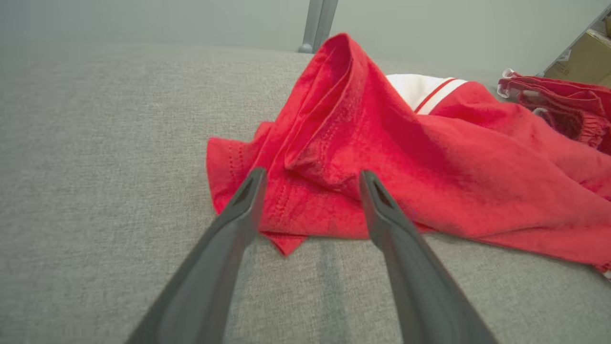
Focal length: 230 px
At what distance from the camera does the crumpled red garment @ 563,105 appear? 9.4 in.
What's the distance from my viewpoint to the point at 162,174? 5.5 in.
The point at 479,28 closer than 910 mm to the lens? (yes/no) Yes.
